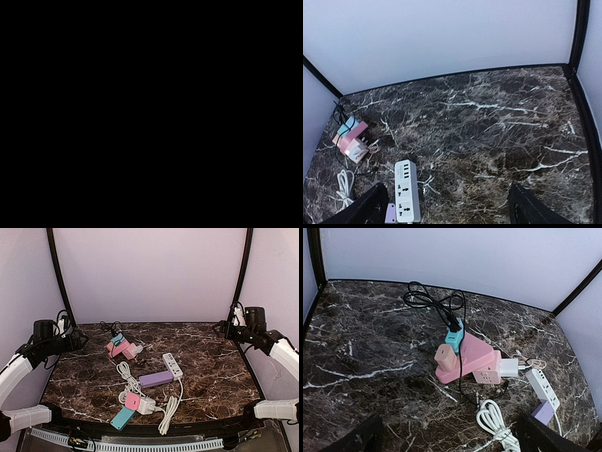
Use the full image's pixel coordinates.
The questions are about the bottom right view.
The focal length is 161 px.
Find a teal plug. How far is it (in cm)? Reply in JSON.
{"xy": [455, 336], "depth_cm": 33.0}
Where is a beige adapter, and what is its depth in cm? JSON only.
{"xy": [445, 357], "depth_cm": 30.1}
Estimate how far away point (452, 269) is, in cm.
51.9
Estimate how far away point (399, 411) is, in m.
0.288
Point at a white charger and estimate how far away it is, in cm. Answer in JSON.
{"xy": [508, 367], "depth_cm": 34.4}
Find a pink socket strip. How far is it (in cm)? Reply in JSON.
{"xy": [476, 356], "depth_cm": 33.2}
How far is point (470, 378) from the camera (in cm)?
38.7
